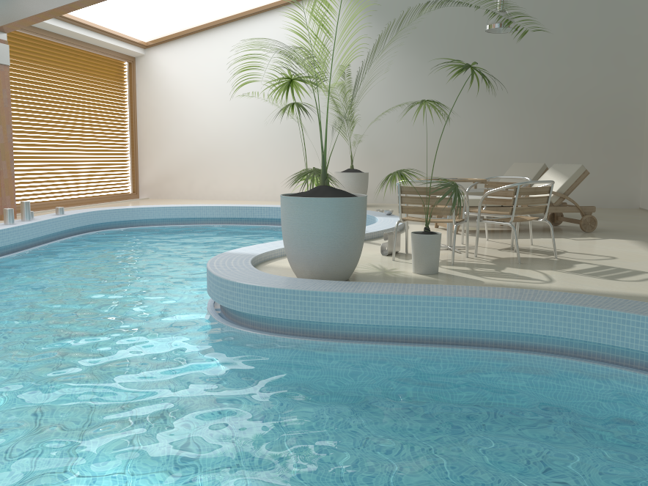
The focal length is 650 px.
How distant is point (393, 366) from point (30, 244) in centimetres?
637

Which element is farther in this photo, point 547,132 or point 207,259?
point 547,132

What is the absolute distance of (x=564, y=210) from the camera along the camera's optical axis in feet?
26.8

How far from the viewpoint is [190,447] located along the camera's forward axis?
2697 mm

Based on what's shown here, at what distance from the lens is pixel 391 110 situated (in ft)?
38.3

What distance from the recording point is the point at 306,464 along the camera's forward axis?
255 centimetres

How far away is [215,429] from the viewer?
288 centimetres

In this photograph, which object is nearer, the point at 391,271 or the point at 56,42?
the point at 391,271

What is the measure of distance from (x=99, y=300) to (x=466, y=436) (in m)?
3.60

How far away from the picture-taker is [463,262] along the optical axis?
5.83m

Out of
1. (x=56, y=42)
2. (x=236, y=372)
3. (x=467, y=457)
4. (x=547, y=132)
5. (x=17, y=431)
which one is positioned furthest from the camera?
(x=547, y=132)

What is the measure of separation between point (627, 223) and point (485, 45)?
4830mm

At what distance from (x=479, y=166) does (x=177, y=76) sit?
6.54 m

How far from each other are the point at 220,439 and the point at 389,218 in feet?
21.8

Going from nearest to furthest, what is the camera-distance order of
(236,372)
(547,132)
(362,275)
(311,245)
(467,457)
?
(467,457) → (236,372) → (311,245) → (362,275) → (547,132)

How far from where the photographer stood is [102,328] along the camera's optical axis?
453 centimetres

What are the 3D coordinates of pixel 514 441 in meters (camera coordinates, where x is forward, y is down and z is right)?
(2.74, 0.84, 0.80)

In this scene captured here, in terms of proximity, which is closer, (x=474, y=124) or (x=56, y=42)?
(x=56, y=42)

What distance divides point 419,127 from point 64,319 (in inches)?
367

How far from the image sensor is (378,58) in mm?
12802

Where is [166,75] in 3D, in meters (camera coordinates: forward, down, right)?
(13.77, -3.54, -3.34)

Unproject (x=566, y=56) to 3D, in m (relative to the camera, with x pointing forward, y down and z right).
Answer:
(12.08, -3.50, 4.56)

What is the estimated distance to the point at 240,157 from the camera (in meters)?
13.7
